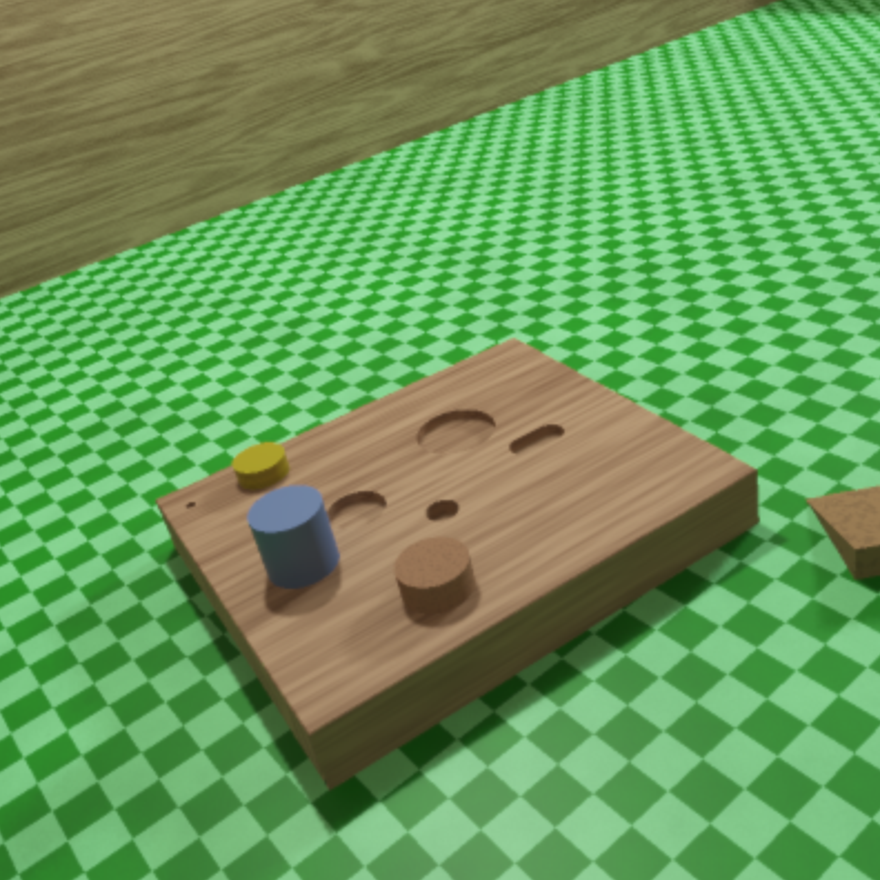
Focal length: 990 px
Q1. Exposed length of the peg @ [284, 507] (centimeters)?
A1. 3 centimetres

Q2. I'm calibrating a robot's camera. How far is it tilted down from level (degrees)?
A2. 32°

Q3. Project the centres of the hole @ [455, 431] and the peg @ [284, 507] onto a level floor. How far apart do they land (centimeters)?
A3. 10 centimetres

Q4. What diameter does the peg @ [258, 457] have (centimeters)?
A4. 2 centimetres

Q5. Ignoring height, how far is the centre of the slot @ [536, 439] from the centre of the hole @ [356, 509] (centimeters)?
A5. 8 centimetres

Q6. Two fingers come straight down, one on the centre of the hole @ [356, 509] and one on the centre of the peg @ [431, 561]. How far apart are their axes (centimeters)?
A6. 6 centimetres

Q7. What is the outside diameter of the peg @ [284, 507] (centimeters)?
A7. 3 centimetres

